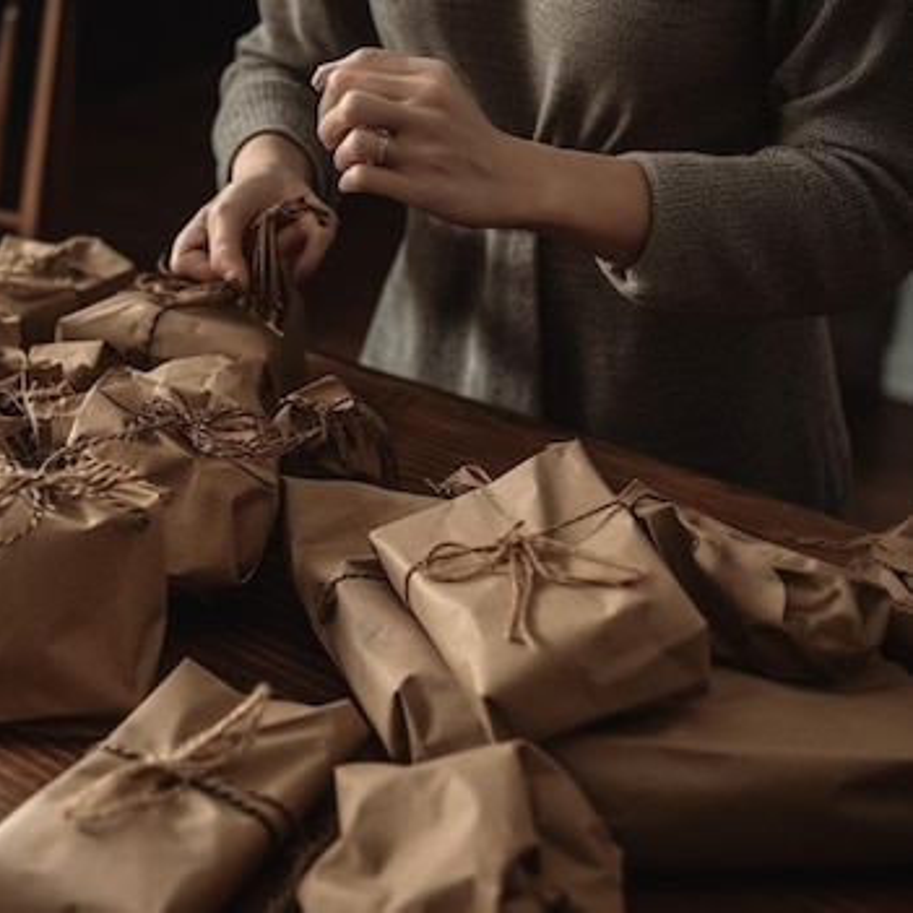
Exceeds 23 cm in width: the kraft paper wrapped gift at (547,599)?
no
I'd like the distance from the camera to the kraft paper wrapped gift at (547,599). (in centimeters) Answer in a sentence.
Along the camera's viewing axis, the kraft paper wrapped gift at (547,599) is 135.4 cm out.
